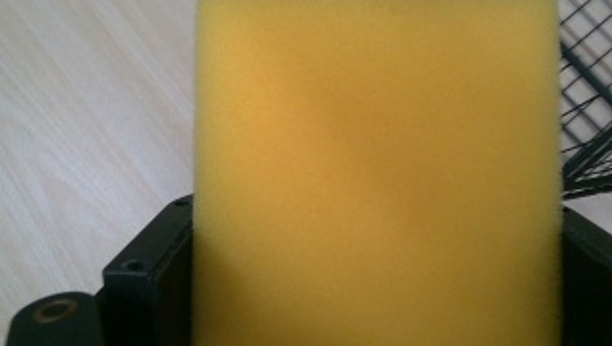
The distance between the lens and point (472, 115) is 7 cm.
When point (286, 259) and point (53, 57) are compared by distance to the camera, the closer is point (286, 259).
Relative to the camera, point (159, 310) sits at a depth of 7 cm.
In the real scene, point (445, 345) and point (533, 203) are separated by 3 cm, point to point.
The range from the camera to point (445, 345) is 7 cm.
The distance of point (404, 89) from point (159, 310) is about 6 cm.
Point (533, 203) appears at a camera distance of 7 cm.
